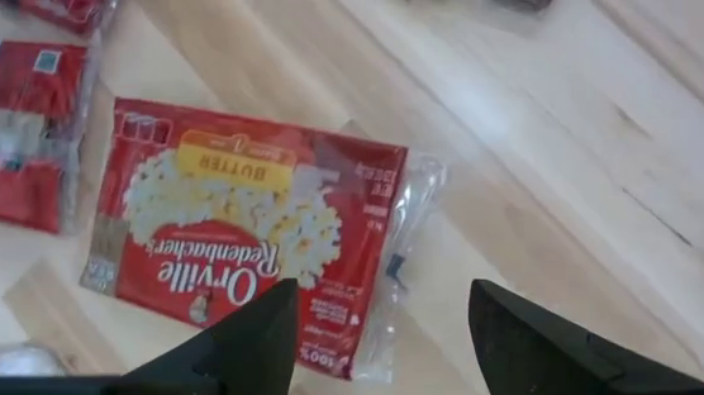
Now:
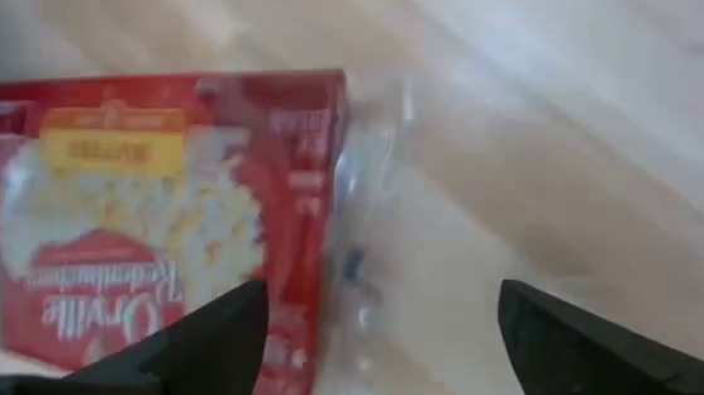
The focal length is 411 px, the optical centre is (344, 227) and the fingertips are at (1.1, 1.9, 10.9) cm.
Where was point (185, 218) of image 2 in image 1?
[286, 221]
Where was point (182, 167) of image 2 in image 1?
[289, 188]
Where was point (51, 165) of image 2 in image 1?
[183, 169]
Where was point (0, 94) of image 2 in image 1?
[143, 109]
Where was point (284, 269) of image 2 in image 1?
[352, 263]
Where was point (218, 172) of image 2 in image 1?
[315, 196]
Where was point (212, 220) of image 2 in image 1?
[306, 226]
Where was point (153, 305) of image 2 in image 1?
[254, 276]
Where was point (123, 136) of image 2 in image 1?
[247, 160]
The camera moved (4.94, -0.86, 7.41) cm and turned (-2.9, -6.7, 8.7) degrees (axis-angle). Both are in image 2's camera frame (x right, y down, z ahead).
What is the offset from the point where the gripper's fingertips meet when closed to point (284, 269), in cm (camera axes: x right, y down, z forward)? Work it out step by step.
Same point in image 1: (352, 263)
Lens distortion: small
With the camera's turn undone = (352, 263) rotated by (2.9, 6.7, -8.7) degrees = (404, 237)
Shift in x = 404 - 284 = 120 px
Pixels from centre = 404 - 344 = 60 px
Depth = (focal length × move right - pixels from centre × move ahead) / shift = (411 × 4.94 - 60 × 7.41) / 120 = (2030.34 - 444.6) / 120 = 1585.74 / 120 = 13.2 cm
Right of the camera = (x - centre x) × depth / focal length = (284 - 344) × 13.2 / 411 = -1.9 cm
Down from the camera = (y - centre y) × depth / focal length = (269 - 227) × 13.2 / 411 = 1.3 cm
From the fingertips = (right, down, depth) - fingertips = (-1.9, 1.3, 13.2) - (1.1, 1.9, 10.9) = (-3.0, -0.6, 2.3) cm
Would closing now pinch that exact spot? no
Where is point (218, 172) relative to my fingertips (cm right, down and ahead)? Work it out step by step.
Same point in image 1: (315, 196)
Lens distortion: small
With the camera's turn undone = (315, 196) rotated by (2.9, 6.7, -8.7) degrees = (357, 176)
Shift in x = 357 - 218 = 139 px
Pixels from centre = 357 - 344 = 13 px
Depth = (focal length × move right - pixels from centre × move ahead) / shift = (411 × 4.94 - 13 × 7.41) / 139 = (2030.34 - 96.33) / 139 = 1934.01 / 139 = 13.9 cm
Right of the camera = (x - centre x) × depth / focal length = (218 - 344) × 13.9 / 411 = -4.3 cm
Down from the camera = (y - centre y) × depth / focal length = (172 - 227) × 13.9 / 411 = -1.9 cm
From the fingertips = (right, down, depth) - fingertips = (-4.3, -1.9, 13.9) - (1.1, 1.9, 10.9) = (-5.4, -3.8, 3.0) cm
Would closing now pinch that exact spot? no
